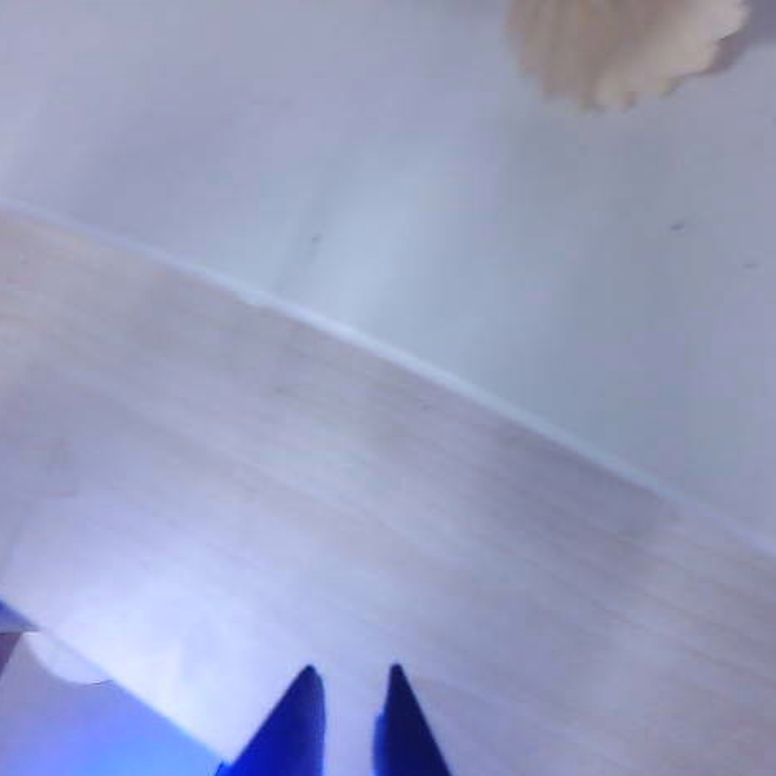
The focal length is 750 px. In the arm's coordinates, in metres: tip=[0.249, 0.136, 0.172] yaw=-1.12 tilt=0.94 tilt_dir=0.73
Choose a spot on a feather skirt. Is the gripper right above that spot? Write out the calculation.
Feather skirt: at (627, 42)
Spot straight below the gripper: (583, 662)
Error right in the image: about 0.034 m
Error up in the image: about 0.168 m
Image right, in the arm's axes = (cos(yaw), sin(yaw)) = (cos(-1.12), sin(-1.12)) = (0.436, -0.900)
Image up, in the arm's axes = (-sin(yaw), cos(yaw)) = (0.900, 0.436)
Move = error right * image right + error up * image up = 0.034 * (0.436, -0.900) + 0.168 * (0.900, 0.436) = (0.166, 0.043) m
Target = tip + move = (0.249, 0.136) + (0.166, 0.043) = (0.415, 0.179) m
Distance to move = sqrt(0.166^2 + 0.043^2) = 0.171 m
Lined up (within 0.02 m)? 0.171 >= 0.02, so no
